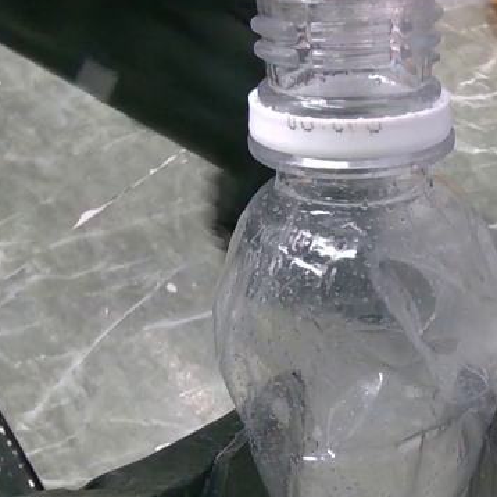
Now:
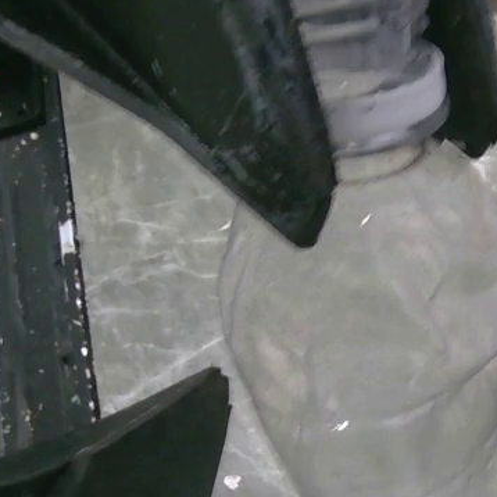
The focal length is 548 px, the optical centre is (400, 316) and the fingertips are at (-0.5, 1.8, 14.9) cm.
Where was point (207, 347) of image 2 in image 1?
[99, 340]
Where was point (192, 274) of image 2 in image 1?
[60, 278]
